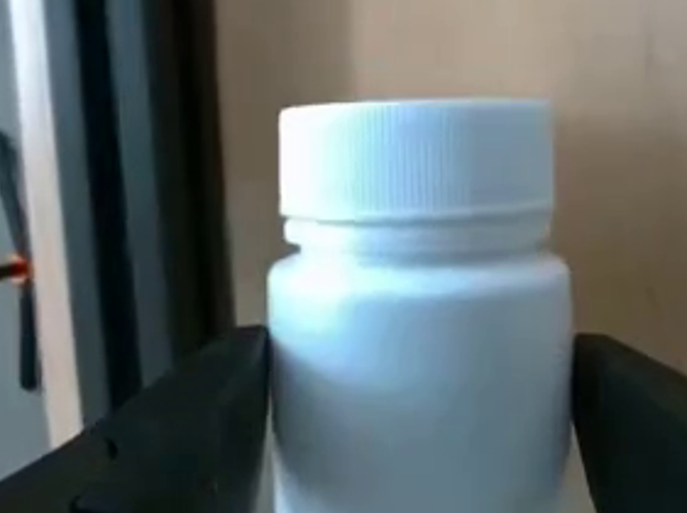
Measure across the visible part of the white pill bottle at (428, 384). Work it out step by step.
True size ≈ 3.6 cm
Endpoints: (272, 384), (568, 384)
Size in the image = 568 - 272 = 296 px
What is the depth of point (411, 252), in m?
0.089
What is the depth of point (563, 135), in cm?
11.6
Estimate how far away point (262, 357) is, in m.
0.101
